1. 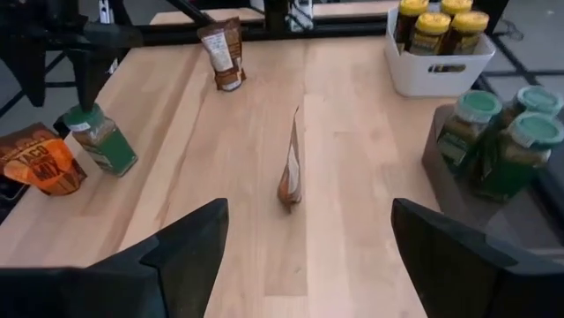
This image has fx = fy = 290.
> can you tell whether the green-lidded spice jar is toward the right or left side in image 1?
left
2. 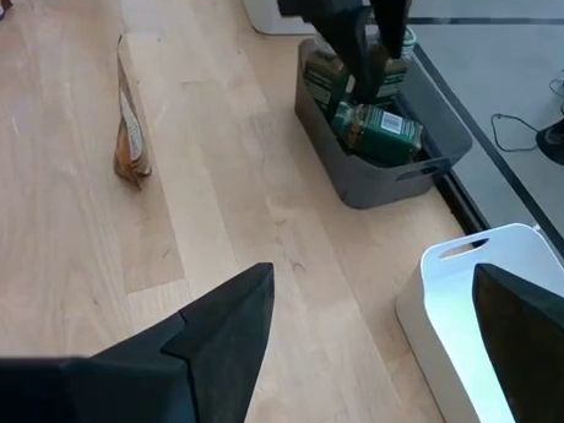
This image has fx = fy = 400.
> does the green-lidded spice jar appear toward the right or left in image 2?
right
